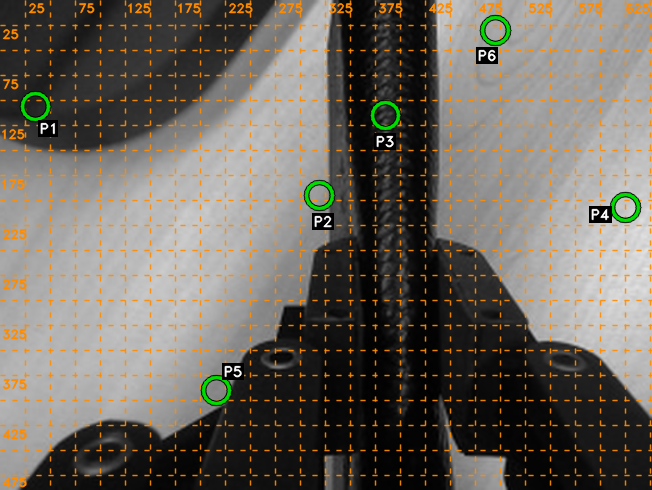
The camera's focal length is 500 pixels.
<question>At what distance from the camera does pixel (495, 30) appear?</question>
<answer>Roughly 0.198m.</answer>
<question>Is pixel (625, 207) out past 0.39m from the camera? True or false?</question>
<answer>False</answer>
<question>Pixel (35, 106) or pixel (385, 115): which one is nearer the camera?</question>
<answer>Pixel (385, 115) is the nearer one.</answer>
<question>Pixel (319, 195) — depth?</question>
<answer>The camera is 0.194m from pixel (319, 195).</answer>
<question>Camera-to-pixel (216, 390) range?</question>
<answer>I'd say 0.184m.</answer>
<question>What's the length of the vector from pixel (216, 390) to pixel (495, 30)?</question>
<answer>It comes to 0.178m.</answer>
